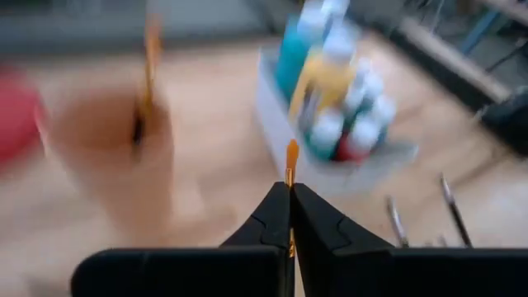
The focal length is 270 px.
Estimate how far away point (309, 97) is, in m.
0.255
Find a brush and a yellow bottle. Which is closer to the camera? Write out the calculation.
Brush: at (143, 106), depth ≈ 19.8 cm
Yellow bottle: at (328, 73), depth ≈ 23.6 cm
Depths: 19.8 < 23.6
Closer: brush
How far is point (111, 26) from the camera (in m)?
0.466
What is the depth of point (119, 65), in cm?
38.4
